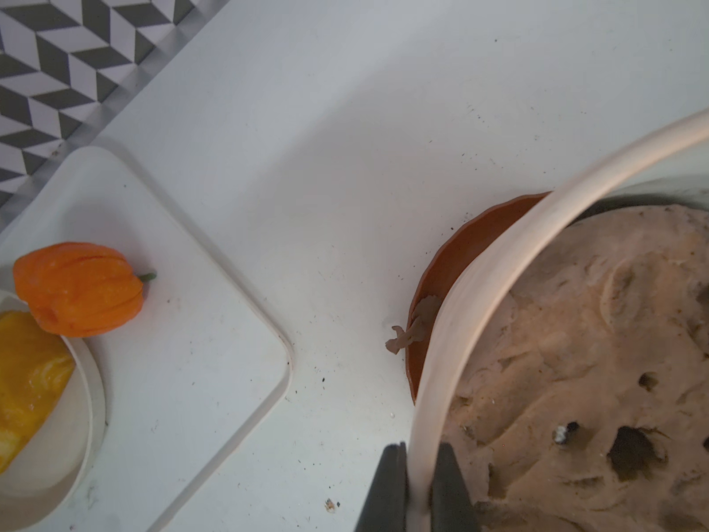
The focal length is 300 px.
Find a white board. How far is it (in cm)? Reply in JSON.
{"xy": [169, 346], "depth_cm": 24.7}
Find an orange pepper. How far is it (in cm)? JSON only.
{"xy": [77, 289], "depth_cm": 20.2}
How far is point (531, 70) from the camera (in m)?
0.21
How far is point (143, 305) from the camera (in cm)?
25.0
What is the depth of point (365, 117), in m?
0.23
